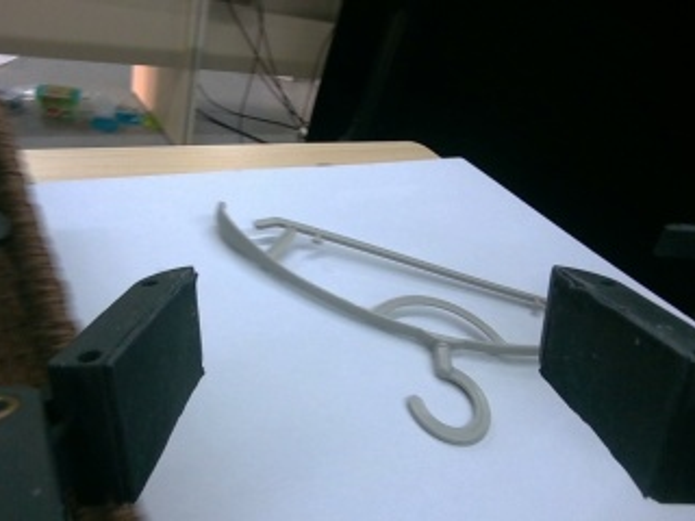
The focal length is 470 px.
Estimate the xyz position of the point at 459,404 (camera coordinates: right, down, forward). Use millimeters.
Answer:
(82, 107, 349)

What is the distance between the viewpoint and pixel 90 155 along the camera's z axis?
0.489 m

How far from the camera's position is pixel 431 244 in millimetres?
519

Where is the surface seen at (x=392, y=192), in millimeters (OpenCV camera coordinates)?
(55, -85, 589)

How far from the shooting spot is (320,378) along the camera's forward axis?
0.327 m

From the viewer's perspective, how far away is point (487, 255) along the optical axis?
0.536 metres

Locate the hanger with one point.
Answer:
(396, 315)

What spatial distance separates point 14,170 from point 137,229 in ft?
0.592

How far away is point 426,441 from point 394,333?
9.7cm

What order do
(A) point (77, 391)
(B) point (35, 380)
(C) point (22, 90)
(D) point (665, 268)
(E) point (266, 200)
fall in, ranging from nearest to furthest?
(A) point (77, 391)
(B) point (35, 380)
(E) point (266, 200)
(D) point (665, 268)
(C) point (22, 90)

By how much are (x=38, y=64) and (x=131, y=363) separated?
8.076 feet

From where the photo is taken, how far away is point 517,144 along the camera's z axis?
3.891 ft

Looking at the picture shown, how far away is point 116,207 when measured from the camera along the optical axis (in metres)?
0.405

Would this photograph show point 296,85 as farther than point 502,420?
Yes

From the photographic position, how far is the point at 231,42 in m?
1.618

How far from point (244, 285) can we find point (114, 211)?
0.135 meters

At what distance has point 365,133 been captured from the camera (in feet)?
5.180

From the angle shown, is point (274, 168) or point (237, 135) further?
point (237, 135)
